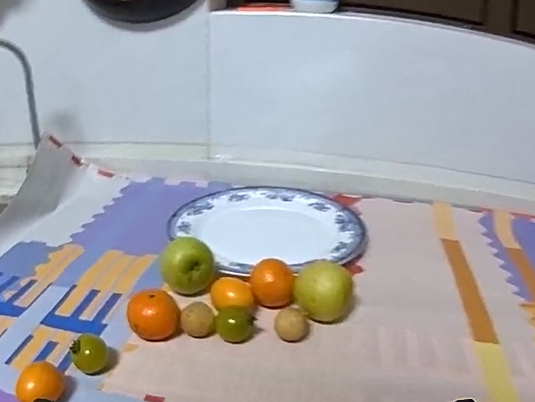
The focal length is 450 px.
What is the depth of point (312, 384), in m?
0.309
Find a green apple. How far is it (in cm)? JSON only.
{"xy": [187, 264], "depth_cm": 38.2}
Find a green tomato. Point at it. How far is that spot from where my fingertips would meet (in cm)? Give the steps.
Where the fingertips would meet: pixel (257, 391), depth ≈ 12.9 cm
Green tomato: pixel (89, 354), depth ≈ 30.1 cm
Forward = object depth - fingertip depth = 30.1 - 12.9 = 17.2 cm
Right of the fingertips ≈ -11.8 cm
Down from the fingertips ≈ 2.5 cm
Total distance = √(forward² + right² + down²) = √(17.2² + (-11.8)² + 2.5²) = 21.0 cm
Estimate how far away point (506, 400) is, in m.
0.287
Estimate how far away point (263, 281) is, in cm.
37.3
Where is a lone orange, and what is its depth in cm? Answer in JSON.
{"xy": [40, 383], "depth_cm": 26.7}
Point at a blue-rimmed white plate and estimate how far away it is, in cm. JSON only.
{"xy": [339, 222], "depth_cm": 51.4}
